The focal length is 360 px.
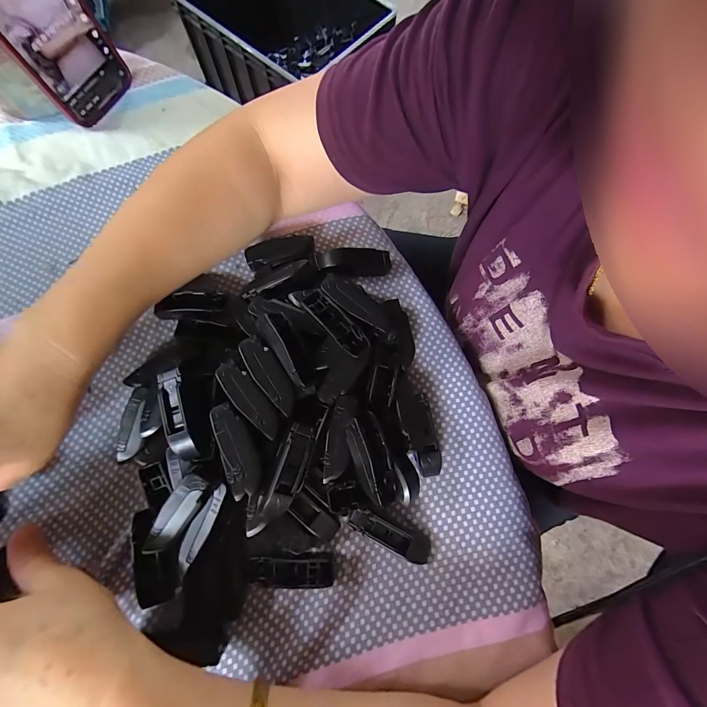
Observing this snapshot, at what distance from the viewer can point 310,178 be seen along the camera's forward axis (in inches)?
10.74

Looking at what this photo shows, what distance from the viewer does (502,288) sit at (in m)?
0.254

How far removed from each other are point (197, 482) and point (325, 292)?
0.140 metres

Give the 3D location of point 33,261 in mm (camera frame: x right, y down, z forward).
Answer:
(-264, -76, 294)

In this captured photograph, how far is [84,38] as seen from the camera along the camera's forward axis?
0.305 metres

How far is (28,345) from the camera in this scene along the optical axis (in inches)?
7.78

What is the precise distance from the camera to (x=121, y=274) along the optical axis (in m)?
0.216

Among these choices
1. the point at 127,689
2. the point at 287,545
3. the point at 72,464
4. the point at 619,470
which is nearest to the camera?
the point at 127,689

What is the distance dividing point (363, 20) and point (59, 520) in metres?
1.537

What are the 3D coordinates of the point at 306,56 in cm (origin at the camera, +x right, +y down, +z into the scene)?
(-15.7, -99.0, 119.3)

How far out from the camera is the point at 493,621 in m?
0.227

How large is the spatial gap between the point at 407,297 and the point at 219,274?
15.4cm

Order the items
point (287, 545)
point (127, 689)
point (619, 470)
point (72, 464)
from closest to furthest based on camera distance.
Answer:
point (127, 689)
point (619, 470)
point (287, 545)
point (72, 464)

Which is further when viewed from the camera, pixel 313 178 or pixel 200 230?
pixel 313 178

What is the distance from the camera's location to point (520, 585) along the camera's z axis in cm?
23.4

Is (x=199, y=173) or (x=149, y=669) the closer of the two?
(x=149, y=669)

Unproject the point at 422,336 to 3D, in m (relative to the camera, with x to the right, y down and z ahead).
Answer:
(0.054, -0.014, 0.282)

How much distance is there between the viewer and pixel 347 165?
239 mm

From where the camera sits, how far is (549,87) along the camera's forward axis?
17.7 centimetres

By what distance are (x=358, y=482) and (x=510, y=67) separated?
9.38 inches

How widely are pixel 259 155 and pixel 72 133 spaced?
0.219 metres

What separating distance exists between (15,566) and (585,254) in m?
0.360

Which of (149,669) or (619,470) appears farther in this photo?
(619,470)
